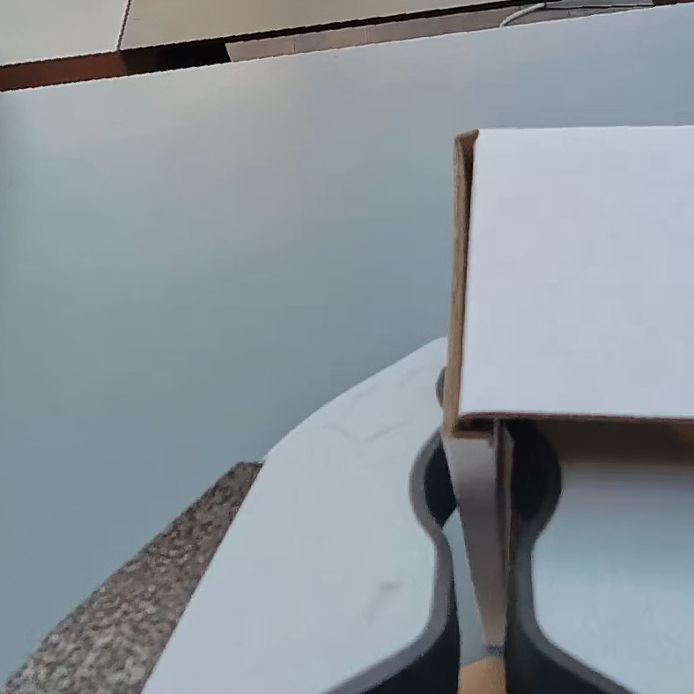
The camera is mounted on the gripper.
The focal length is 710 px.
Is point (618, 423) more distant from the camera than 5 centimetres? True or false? True
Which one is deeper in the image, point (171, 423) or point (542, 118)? point (542, 118)
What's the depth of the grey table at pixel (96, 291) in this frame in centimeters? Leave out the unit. 25.8
